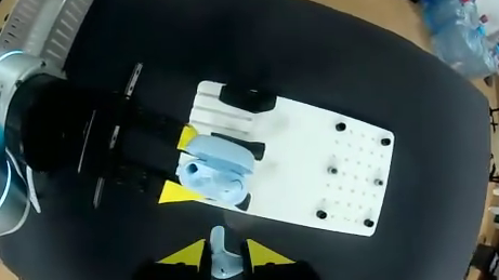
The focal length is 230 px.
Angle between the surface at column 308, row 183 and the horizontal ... 0°
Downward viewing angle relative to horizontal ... 83°
